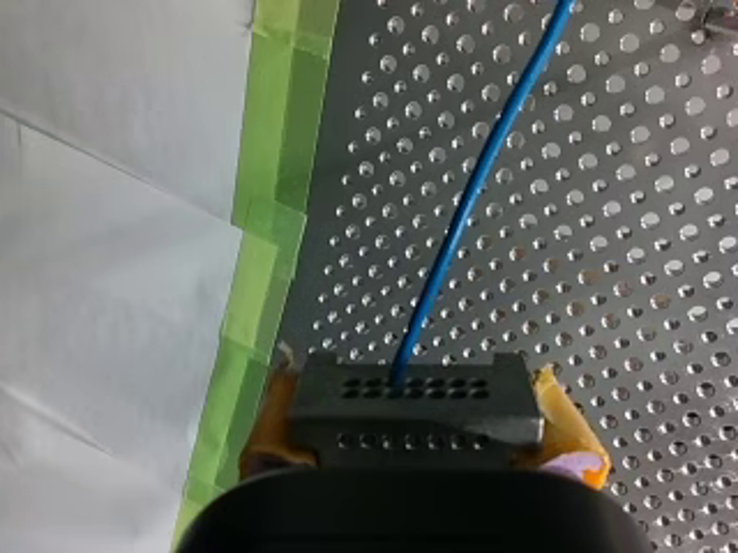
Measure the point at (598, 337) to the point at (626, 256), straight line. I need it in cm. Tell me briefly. The distance of the point at (598, 337) from the point at (626, 256) is about 5.0 centimetres.
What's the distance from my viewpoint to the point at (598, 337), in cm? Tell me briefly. From where the picture was taken, the point at (598, 337) is about 38.8 centimetres away.
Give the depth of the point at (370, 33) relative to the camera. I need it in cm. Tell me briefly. From the lens, the point at (370, 33) is about 38.6 centimetres away.
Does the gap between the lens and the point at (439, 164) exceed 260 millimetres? Yes
